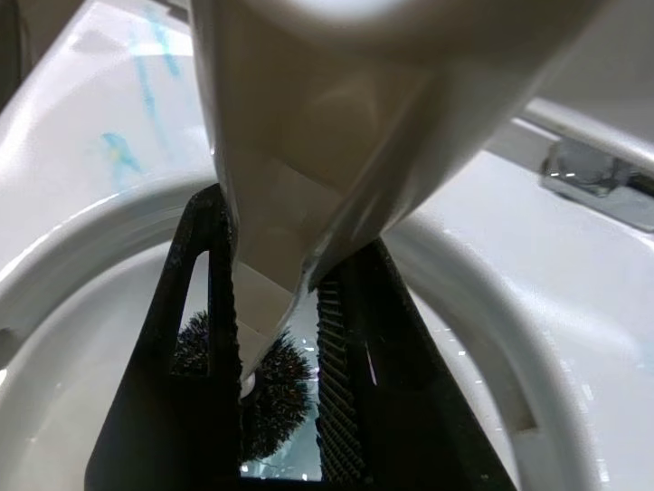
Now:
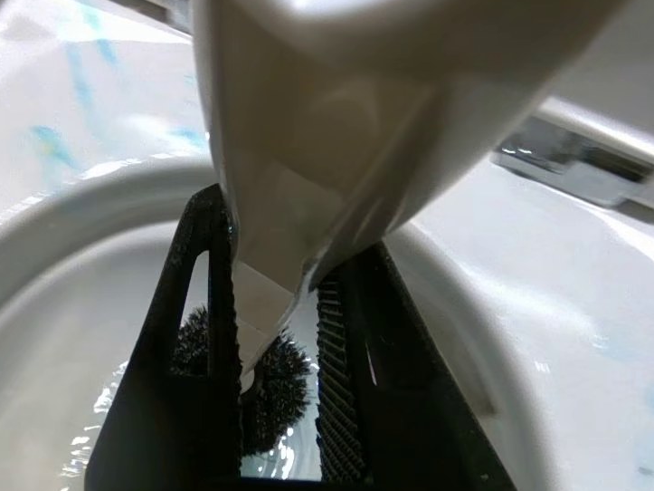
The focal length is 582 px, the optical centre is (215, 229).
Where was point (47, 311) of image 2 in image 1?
[101, 310]
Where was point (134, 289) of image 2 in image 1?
hidden
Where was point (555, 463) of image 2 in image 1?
[597, 475]
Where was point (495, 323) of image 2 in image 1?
[539, 338]
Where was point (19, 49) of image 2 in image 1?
[91, 61]
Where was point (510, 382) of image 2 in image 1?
[552, 396]
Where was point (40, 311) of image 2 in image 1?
[94, 310]
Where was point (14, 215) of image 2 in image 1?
[84, 215]
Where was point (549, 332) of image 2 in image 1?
[592, 348]
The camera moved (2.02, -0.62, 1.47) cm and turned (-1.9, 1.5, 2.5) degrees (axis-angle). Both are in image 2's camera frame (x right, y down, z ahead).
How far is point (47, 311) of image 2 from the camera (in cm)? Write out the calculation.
Same point in image 1: (101, 310)
Lens distortion: small
Without the rotation = (101, 310) rotated by (1.9, -1.5, -2.5) degrees = (89, 296)
Shift in x = 89 - 47 = 42 px
Pixels from centre = 89 - 215 = -126 px
Depth = (focal length * move right - pixels from centre * move ahead) / shift = (582 * 2.02 - (-126) * 1.47) / 42 = (1175.64 - (-185.22)) / 42 = 1360.86 / 42 = 32.4 cm
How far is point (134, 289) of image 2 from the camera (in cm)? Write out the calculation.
Same point in image 1: hidden, so can't triangulate
Depth by eye ~ 34.4 cm
